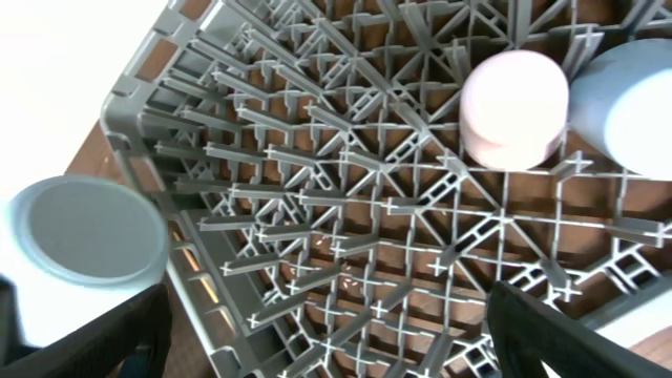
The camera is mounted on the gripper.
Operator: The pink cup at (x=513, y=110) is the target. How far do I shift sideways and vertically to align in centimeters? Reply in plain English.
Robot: Go 10.5 cm to the right and 3.0 cm up.
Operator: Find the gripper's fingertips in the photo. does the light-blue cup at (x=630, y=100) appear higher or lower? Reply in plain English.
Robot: In the photo, the light-blue cup at (x=630, y=100) appears higher than the gripper's fingertips.
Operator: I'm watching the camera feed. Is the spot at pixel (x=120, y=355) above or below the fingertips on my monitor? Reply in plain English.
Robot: In the image, the spot at pixel (x=120, y=355) is below the fingertips.
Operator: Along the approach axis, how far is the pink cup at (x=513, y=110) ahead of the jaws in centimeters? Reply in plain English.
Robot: About 12.7 cm.
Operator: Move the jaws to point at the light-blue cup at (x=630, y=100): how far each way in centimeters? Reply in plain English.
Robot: Shift it 15.2 cm to the right and 4.0 cm up.
